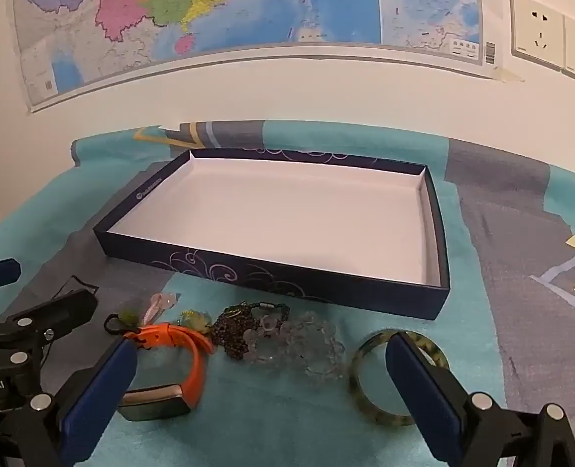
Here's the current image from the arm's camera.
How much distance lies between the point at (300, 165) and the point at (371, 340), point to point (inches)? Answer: 9.1 in
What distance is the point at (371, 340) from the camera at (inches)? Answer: 6.9 in
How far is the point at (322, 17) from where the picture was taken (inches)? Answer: 12.5 in
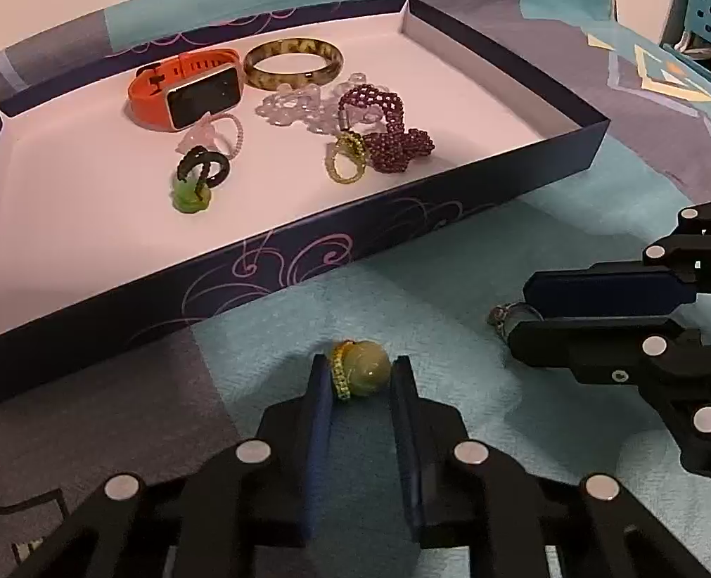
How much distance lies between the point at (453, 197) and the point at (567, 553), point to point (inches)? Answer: 4.9 in
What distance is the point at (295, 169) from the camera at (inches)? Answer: 7.3 in
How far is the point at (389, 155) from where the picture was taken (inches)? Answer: 7.3 in
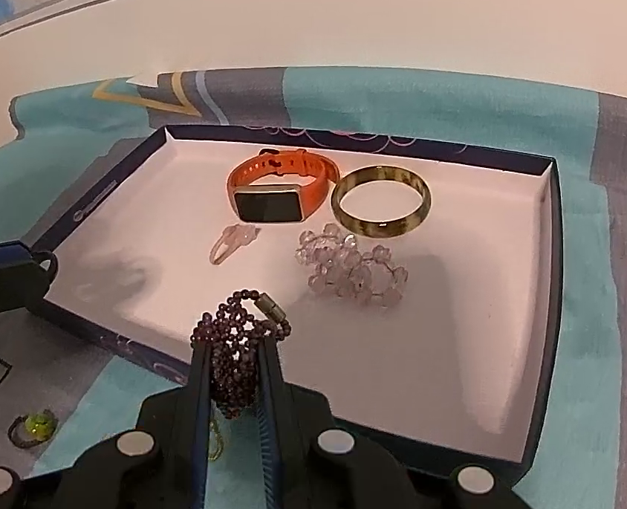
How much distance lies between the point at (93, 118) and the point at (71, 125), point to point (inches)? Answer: 1.8 in
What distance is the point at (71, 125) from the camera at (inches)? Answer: 19.3 in
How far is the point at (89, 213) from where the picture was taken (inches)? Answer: 11.7 in
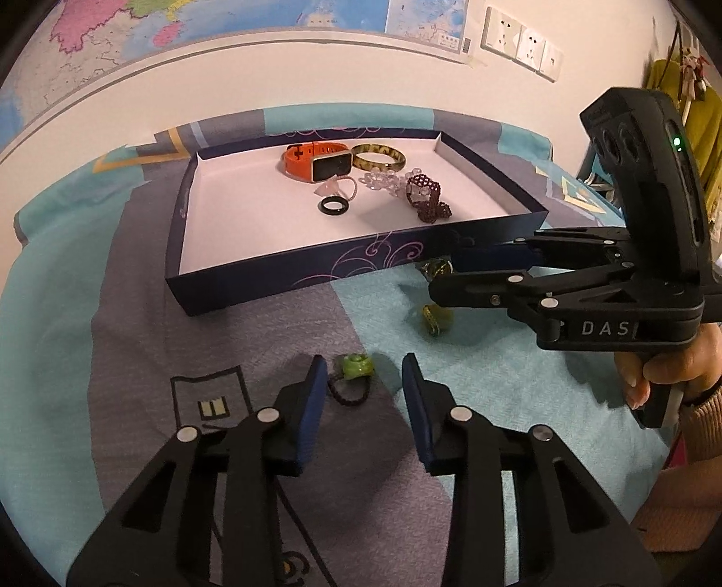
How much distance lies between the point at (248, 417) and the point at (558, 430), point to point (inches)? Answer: 6.2 in
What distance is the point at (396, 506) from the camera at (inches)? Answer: 3.6 in
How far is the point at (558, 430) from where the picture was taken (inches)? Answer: 4.5 in
